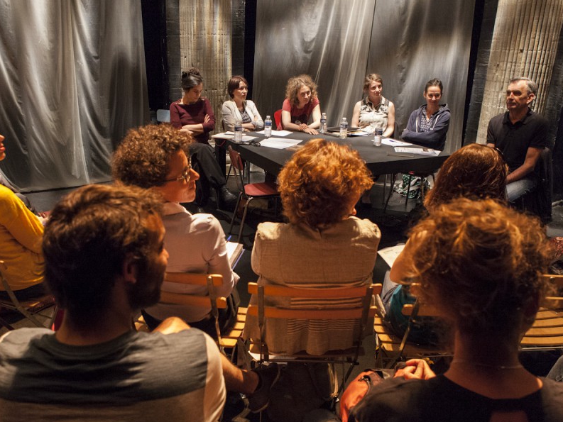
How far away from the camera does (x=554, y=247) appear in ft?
7.41

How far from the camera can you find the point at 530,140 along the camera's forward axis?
3.76 meters

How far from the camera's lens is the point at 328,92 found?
6485mm

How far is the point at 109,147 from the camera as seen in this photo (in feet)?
18.2

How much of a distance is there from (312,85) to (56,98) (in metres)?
2.86

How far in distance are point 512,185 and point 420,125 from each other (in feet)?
4.28

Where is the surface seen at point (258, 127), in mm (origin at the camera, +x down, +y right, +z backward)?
(-961, -273, -5179)

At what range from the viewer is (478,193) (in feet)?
7.11

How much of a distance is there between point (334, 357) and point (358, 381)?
481mm

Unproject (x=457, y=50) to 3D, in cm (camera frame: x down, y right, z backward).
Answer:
(-198, 216, -568)

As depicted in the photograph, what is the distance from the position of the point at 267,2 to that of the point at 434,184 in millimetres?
4728

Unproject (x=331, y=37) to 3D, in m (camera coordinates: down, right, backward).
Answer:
(-2.39, 0.69, -6.28)

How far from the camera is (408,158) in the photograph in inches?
151

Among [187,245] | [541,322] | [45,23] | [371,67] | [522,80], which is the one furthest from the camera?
[371,67]

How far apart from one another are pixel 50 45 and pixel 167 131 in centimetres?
361

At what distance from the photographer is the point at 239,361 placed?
2.06 meters

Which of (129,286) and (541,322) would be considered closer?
(129,286)

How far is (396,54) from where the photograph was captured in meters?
6.08

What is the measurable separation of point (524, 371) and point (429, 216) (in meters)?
0.39

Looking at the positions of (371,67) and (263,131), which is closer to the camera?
(263,131)

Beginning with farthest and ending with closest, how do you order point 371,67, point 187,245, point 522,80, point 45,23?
point 371,67 > point 45,23 > point 522,80 > point 187,245

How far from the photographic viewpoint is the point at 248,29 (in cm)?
697

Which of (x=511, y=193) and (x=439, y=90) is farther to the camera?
(x=439, y=90)
